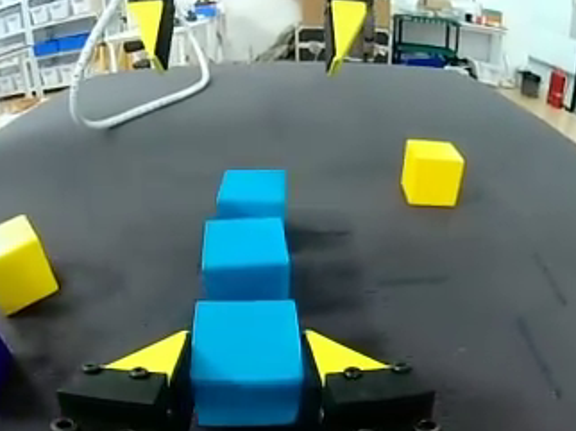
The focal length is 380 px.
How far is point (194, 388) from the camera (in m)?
0.084
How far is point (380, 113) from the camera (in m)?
0.358
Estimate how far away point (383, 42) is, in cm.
343.5
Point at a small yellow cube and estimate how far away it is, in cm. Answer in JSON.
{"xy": [11, 258], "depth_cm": 13.3}
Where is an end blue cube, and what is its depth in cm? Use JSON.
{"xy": [254, 194], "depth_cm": 16.7}
